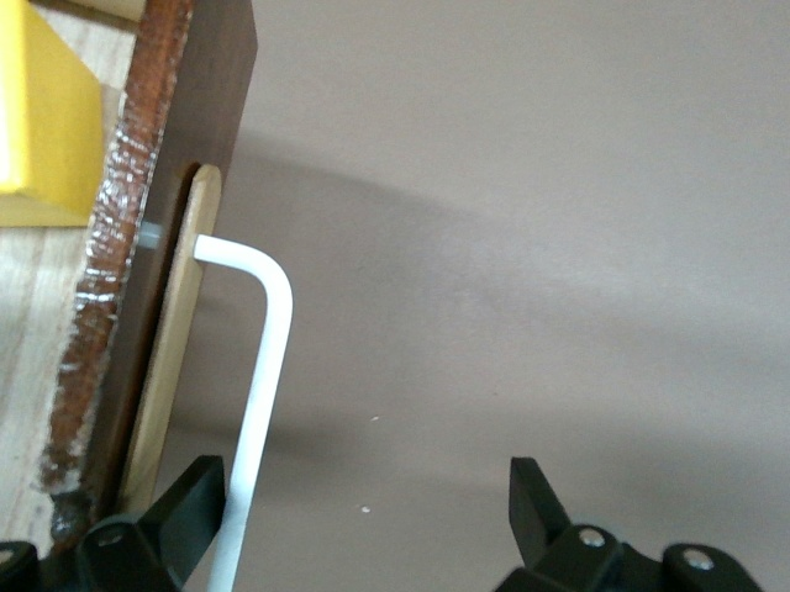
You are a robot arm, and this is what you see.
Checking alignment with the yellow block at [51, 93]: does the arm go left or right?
Left

